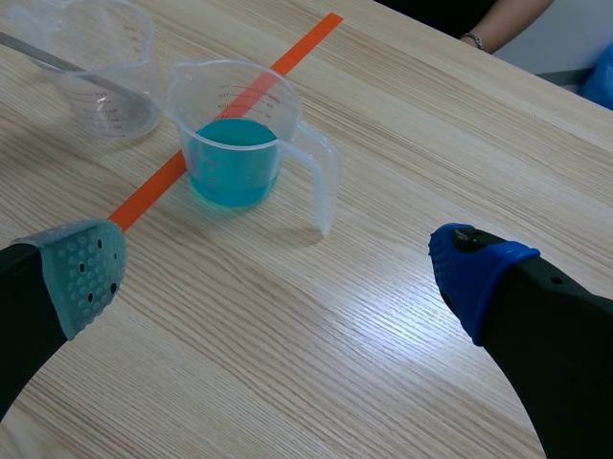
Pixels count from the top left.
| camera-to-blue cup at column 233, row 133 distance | 33 centimetres. |
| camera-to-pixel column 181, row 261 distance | 30 centimetres. |
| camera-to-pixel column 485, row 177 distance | 38 centimetres. |
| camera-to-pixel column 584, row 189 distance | 39 centimetres. |
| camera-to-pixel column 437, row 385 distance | 28 centimetres. |
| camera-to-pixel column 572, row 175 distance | 40 centimetres. |
